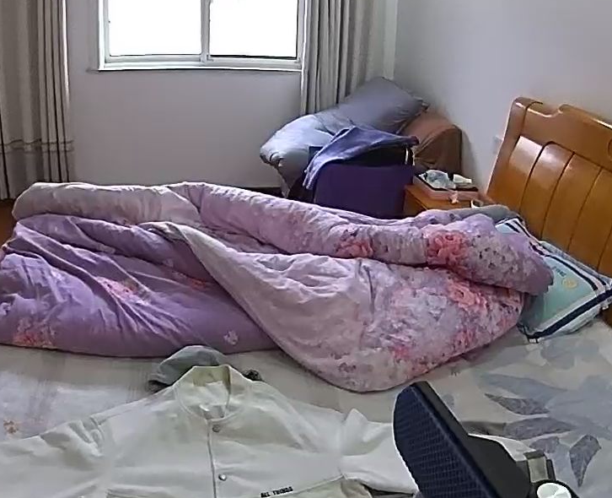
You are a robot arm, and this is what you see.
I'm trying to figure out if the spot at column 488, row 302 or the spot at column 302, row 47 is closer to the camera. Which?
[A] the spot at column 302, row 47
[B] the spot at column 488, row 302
[B]
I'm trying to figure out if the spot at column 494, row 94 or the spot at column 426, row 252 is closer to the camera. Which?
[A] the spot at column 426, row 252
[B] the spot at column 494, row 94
[A]
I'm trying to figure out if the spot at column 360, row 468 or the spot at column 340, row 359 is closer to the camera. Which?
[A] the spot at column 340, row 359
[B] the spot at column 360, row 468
[B]
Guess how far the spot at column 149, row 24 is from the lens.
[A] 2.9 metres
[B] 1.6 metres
[A]
